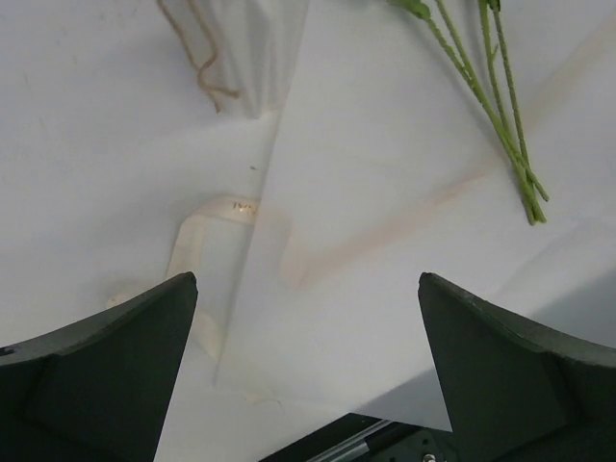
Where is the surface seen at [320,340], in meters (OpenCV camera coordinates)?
(0.011, 0.105, 0.386)

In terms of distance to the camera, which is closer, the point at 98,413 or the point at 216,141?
the point at 98,413

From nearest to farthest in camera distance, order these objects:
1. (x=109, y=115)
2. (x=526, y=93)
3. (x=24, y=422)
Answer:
(x=24, y=422) → (x=109, y=115) → (x=526, y=93)

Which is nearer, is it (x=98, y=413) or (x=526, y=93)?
(x=98, y=413)

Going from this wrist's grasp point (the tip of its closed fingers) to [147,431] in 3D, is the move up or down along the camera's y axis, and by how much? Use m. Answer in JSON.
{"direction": "down", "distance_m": 0.038}

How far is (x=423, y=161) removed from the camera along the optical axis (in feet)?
1.245

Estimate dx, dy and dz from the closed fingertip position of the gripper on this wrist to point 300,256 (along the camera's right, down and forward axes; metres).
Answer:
(-0.008, 0.002, 0.226)

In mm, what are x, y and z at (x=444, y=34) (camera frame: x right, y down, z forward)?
(132, -200, 369)

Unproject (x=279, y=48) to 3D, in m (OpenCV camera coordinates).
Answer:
(-0.018, -0.112, 0.223)

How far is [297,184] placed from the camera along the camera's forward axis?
36.9 cm

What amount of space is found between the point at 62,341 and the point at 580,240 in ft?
1.572

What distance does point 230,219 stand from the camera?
365 millimetres

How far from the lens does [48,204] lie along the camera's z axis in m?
0.346

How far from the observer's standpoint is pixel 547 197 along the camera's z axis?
0.396 m

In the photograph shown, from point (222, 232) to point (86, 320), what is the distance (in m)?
0.273

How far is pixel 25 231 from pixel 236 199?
0.643ft

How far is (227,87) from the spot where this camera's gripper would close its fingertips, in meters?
0.180

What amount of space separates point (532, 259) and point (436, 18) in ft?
0.877

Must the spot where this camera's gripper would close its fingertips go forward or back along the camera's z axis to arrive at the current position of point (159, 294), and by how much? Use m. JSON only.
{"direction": "back", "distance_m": 0.034}

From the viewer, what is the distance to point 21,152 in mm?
339

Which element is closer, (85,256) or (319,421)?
(85,256)

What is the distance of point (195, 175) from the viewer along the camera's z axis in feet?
1.174

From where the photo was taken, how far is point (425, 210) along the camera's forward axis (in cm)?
38.5

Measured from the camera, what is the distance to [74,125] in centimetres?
34.2

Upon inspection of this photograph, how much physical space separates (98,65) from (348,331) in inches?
13.61

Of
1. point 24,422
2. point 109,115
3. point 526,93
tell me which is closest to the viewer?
point 24,422

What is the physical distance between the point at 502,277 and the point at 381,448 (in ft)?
0.737
